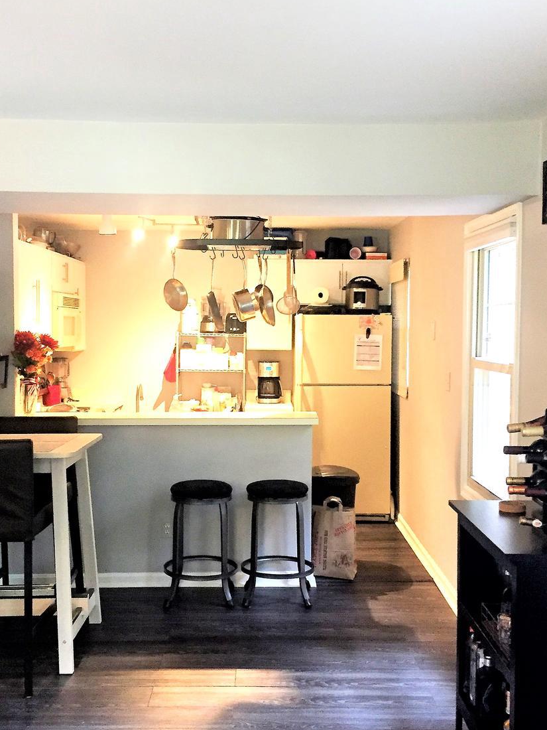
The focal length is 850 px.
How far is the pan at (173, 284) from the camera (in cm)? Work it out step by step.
Endpoints: (171, 253), (186, 305)
Actual size: about 35.7 cm
Size in the image = sqrt((186 - 171)^2 + (305 - 253)^2) = 54 px
Depth = focal length * actual size / size in the image = 850 * 35.7 / 54 = 561.9 cm
